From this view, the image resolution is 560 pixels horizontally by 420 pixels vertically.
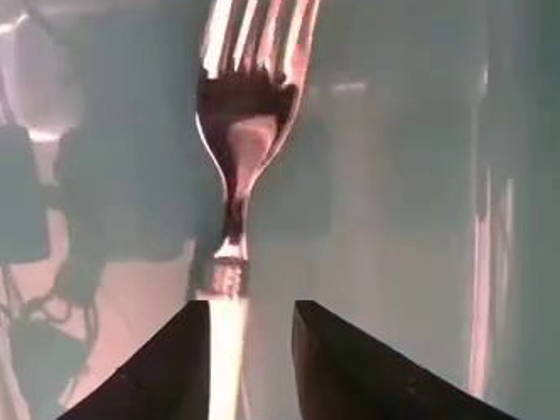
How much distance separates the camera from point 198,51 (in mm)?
135

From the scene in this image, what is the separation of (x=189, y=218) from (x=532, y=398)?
11.4 centimetres

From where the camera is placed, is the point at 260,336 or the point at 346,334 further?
the point at 260,336

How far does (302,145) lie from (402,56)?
3.4 cm

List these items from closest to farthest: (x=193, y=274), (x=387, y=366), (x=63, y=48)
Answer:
(x=387, y=366), (x=63, y=48), (x=193, y=274)

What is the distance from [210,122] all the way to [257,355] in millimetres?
69

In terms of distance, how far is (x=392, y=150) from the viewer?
6.04 inches

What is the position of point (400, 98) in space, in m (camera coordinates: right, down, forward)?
(0.031, -0.029, 0.150)

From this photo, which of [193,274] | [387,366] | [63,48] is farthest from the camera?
[193,274]

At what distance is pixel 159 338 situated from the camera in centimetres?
8.4

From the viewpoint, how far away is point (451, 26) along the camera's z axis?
0.147m

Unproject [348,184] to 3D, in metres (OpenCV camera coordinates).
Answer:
(0.018, -0.007, 0.153)

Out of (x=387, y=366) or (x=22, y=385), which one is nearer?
(x=387, y=366)

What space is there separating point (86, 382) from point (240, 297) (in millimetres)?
49

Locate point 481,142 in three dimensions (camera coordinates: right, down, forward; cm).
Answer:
(5.3, -1.8, 15.5)

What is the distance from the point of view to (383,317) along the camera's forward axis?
0.164 meters

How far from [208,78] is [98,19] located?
30 millimetres

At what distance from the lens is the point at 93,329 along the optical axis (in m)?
0.143

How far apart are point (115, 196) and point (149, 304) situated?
31 mm

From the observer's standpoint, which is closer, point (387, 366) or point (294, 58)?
point (387, 366)

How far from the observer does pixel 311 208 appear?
0.498 ft

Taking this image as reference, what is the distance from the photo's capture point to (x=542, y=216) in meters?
0.155

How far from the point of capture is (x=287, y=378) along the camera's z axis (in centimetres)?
16.1
